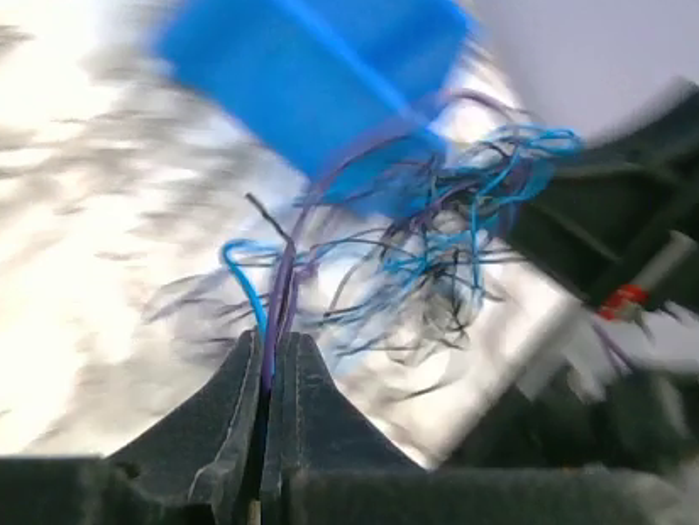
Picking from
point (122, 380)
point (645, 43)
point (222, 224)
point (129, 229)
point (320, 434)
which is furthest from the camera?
point (645, 43)

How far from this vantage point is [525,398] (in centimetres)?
60.3

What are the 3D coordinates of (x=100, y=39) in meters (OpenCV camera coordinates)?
(-0.159, -0.142, 0.412)

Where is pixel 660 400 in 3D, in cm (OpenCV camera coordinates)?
(23.2, 10.3, 50.7)

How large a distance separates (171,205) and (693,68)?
569mm

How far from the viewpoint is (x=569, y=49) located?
2.492ft

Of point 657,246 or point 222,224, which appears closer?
point 657,246

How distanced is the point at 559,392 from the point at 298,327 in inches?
11.92

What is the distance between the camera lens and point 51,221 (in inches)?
13.91

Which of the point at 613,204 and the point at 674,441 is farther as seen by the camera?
the point at 674,441

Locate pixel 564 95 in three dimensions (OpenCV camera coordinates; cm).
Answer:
(24.7, -19.2, 77.9)

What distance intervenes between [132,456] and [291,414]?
0.024 m

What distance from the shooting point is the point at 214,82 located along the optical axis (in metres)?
0.437

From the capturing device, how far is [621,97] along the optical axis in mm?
747

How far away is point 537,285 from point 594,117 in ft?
0.713

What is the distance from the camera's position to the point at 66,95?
38.3 centimetres

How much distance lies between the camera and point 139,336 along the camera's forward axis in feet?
1.214

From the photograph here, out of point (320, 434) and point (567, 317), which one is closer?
point (320, 434)

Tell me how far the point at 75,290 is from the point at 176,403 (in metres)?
0.086

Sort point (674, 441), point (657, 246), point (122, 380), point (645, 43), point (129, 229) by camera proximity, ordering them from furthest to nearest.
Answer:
1. point (645, 43)
2. point (674, 441)
3. point (129, 229)
4. point (122, 380)
5. point (657, 246)

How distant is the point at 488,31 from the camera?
0.801 m

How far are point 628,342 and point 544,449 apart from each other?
0.924 feet

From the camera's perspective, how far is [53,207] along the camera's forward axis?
357mm
